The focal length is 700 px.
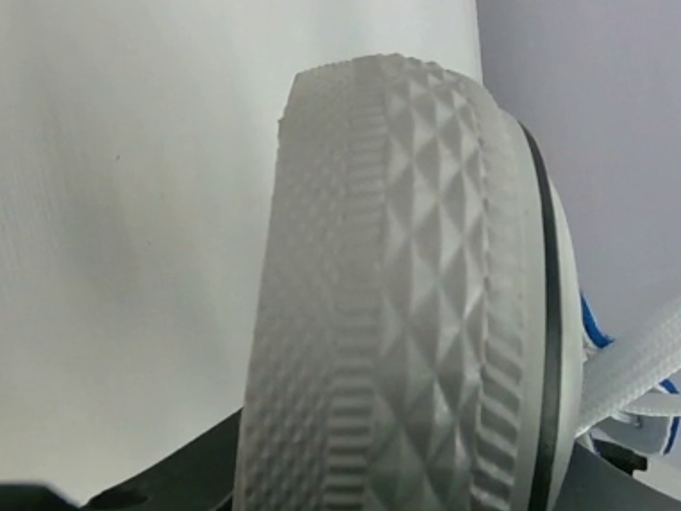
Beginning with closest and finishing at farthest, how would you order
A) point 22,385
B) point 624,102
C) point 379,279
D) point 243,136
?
point 379,279, point 22,385, point 243,136, point 624,102

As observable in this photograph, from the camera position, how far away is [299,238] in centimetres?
7.1

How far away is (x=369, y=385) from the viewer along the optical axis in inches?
2.49

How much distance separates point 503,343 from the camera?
0.07 meters

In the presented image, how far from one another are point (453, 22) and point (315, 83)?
586mm

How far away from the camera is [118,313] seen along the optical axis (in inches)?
10.80

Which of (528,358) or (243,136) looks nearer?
(528,358)

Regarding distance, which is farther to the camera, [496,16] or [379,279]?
[496,16]

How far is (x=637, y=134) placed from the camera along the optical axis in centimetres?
68.8

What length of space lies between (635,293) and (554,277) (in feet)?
2.35

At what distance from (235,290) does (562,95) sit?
1.632 ft

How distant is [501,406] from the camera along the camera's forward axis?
0.07 meters

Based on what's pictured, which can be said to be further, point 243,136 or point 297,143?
point 243,136

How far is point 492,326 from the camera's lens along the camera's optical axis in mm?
67

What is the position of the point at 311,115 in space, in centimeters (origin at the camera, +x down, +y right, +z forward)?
(-1.6, -0.3, 8.0)

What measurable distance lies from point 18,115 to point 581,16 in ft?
1.95

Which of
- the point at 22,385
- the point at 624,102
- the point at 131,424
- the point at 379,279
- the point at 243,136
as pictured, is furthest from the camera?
the point at 624,102

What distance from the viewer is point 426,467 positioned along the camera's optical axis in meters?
0.06

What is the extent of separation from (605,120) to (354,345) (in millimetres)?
702

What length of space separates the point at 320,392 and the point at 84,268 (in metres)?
0.22

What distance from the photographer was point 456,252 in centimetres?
6.8

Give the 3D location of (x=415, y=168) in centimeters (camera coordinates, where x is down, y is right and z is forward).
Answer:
(-0.9, 0.8, 7.1)

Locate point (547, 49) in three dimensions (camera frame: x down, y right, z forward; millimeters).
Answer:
(-210, 211, 704)
